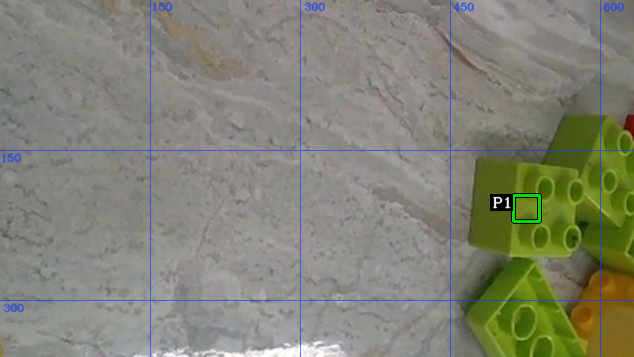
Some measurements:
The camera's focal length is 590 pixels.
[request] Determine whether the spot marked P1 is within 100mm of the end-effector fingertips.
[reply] no
